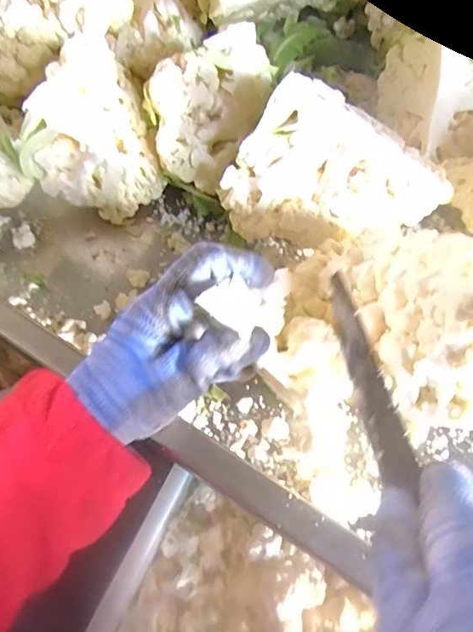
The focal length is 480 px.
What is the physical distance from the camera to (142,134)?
15.67 inches

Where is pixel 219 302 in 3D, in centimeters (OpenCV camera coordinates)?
(-0.8, -0.6, 23.5)

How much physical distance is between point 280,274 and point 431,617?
0.650 feet

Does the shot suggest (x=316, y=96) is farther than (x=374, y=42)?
No

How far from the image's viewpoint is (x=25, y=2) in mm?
396

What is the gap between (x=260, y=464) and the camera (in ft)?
1.063

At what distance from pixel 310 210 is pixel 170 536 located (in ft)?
1.053

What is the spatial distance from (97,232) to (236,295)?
0.208 m

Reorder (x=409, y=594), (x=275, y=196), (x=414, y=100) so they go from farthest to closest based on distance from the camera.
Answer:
(x=414, y=100)
(x=275, y=196)
(x=409, y=594)

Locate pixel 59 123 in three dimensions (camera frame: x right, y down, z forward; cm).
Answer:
(-12.8, -14.0, 34.6)

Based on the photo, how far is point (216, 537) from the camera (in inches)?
17.66

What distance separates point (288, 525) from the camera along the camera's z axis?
26.4 centimetres

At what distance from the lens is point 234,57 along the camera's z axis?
1.204 ft

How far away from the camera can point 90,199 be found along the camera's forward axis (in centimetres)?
39.4

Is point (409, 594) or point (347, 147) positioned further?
point (347, 147)

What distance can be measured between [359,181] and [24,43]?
298mm

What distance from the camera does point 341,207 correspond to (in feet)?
1.200

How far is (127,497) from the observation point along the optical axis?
0.258 metres

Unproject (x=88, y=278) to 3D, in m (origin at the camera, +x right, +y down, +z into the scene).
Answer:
(-0.120, -0.030, 0.389)

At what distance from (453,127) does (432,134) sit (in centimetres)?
2.0

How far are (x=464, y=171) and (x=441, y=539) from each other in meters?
0.301

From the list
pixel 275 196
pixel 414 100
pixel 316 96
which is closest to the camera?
pixel 316 96

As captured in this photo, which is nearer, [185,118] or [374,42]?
[185,118]
